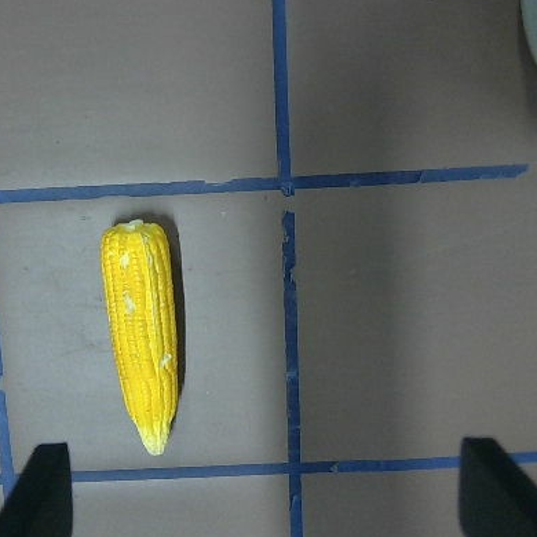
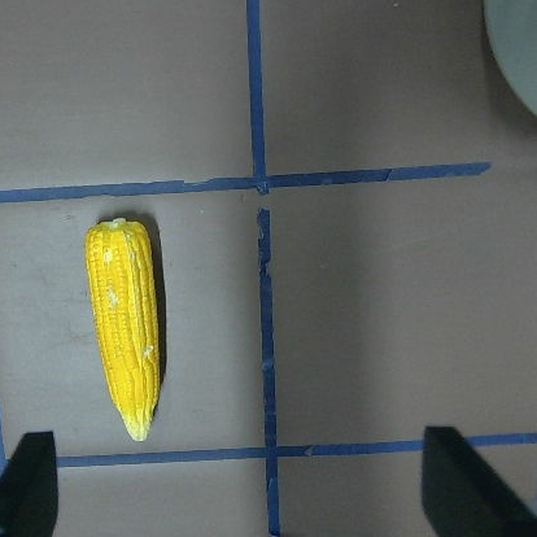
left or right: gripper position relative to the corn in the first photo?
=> Right.
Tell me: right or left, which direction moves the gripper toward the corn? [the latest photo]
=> Left.
